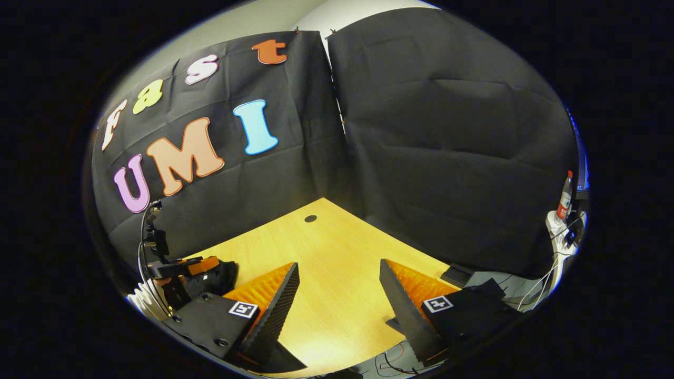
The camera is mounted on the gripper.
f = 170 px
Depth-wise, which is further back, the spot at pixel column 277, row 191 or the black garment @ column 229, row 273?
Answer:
The spot at pixel column 277, row 191
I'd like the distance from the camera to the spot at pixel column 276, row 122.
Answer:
74.8cm
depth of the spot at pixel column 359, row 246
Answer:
53.7cm
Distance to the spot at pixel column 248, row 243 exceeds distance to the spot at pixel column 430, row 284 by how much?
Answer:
56.9cm
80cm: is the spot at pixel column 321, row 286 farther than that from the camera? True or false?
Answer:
False
